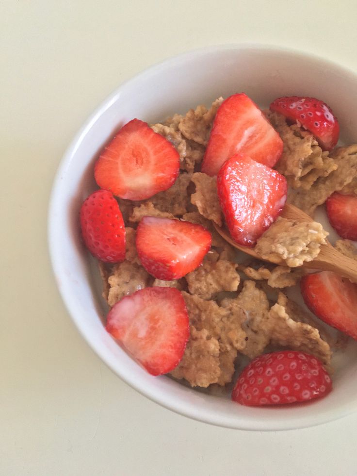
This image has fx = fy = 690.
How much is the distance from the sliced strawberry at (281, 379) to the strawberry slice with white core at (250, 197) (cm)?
6.2 centimeters.
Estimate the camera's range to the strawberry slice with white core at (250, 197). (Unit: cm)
23.5 centimeters.
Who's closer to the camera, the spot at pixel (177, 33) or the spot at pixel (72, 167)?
The spot at pixel (72, 167).
